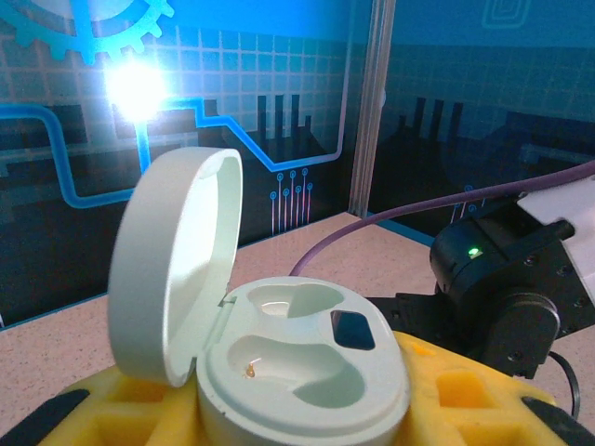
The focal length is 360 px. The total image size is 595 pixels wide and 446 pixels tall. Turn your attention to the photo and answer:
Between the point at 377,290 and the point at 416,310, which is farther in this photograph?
the point at 377,290

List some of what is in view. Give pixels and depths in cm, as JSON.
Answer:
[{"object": "charging case", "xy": [307, 362], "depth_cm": 6.8}]

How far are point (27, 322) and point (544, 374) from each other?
718mm

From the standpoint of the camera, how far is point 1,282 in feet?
1.660

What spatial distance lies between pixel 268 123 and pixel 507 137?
464 mm

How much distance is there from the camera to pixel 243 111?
0.677 m

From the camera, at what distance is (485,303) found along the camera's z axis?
189 millimetres

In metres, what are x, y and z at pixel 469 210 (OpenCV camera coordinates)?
(0.372, -0.026, 0.781)

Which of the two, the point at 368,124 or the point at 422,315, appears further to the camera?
the point at 368,124

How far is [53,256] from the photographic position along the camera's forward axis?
0.540 m

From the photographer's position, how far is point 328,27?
2.433 ft

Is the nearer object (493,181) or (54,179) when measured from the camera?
(54,179)

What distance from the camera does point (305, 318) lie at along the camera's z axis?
79 millimetres

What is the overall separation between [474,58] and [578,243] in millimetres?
653

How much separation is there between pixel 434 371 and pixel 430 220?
0.843 m

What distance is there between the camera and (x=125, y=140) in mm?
554

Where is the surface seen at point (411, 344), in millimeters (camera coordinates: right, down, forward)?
(24, 26, 76)

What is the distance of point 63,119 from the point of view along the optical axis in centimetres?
49.0
